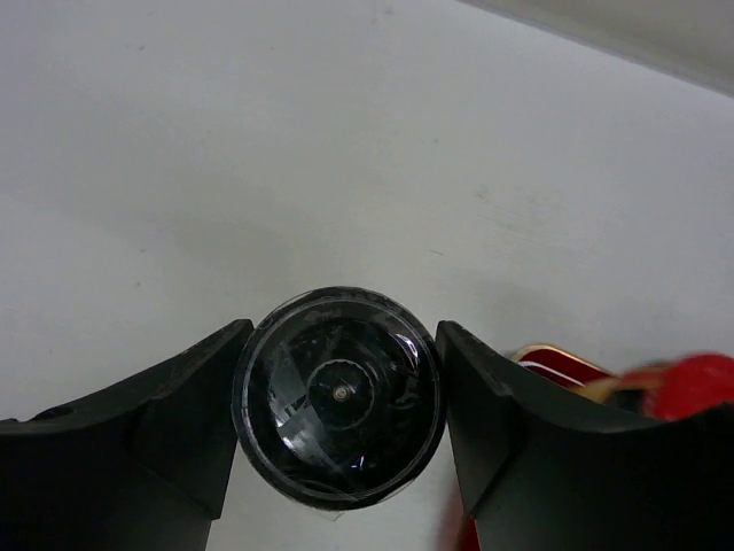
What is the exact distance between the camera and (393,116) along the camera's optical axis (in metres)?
0.37

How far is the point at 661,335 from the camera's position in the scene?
338 mm

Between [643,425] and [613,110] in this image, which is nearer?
[643,425]

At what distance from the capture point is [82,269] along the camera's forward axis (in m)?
0.29

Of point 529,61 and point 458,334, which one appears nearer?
point 458,334

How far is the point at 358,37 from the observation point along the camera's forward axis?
39.3 centimetres

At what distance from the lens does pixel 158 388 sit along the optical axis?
0.09 metres

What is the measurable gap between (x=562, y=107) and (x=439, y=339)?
35.0 centimetres

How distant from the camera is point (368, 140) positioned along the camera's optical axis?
0.36 meters

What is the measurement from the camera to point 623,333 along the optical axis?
33.4 cm

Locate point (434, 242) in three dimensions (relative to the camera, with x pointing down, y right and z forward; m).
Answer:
(-0.029, 0.056, 0.335)

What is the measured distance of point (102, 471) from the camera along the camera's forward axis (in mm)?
63

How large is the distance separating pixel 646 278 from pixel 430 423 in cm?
32.0

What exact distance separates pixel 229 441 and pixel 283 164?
9.96 inches

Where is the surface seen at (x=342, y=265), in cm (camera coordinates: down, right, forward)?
(-1.1, -1.1, 31.7)

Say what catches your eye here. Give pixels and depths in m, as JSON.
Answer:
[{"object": "dark round-topped bottle", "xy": [338, 396], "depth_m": 0.116}]

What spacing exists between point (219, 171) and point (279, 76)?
10.2 cm

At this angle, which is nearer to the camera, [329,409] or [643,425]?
[643,425]
